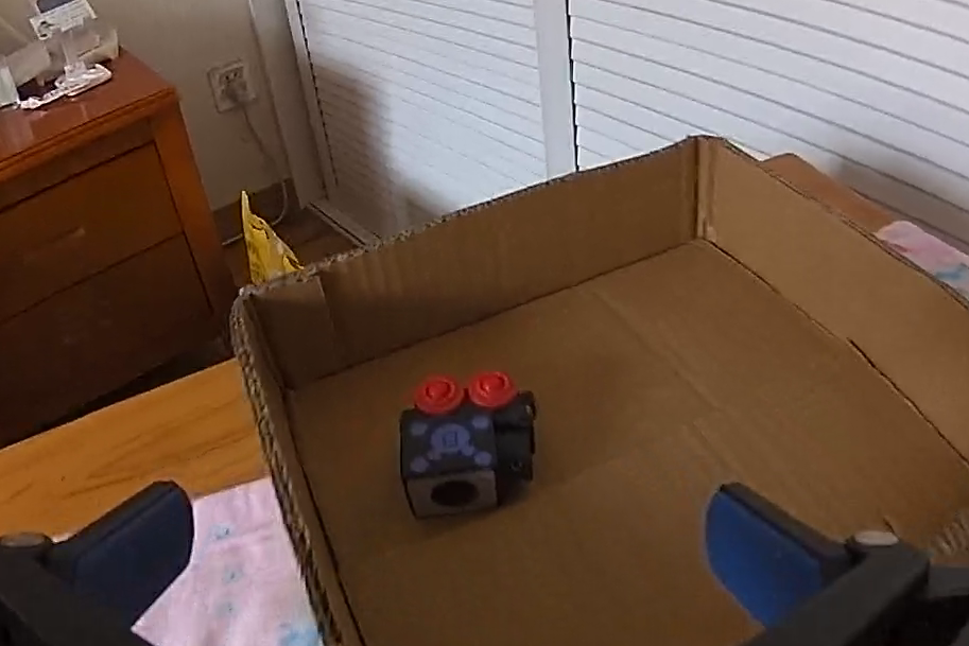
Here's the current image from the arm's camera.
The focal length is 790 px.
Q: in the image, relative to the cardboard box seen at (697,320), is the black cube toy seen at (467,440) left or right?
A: Left
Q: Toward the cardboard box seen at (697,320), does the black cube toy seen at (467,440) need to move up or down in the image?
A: Up
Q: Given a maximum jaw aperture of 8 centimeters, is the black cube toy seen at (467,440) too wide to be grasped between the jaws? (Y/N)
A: N
